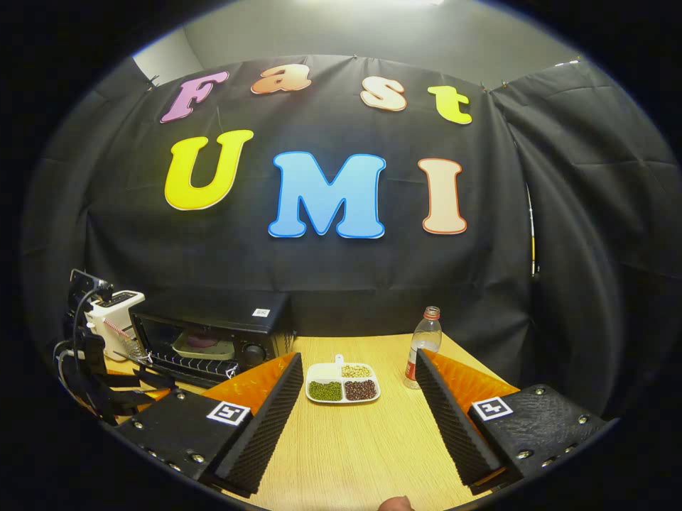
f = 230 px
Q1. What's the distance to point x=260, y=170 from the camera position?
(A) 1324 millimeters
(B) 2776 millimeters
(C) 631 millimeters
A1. C

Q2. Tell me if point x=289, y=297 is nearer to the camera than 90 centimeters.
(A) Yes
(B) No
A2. A

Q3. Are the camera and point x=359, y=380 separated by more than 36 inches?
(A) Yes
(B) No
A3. B

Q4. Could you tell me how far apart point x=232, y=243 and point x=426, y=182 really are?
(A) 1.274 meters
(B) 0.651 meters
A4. B

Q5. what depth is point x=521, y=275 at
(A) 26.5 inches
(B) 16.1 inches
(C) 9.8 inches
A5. A

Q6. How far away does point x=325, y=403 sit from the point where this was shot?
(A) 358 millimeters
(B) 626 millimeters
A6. A

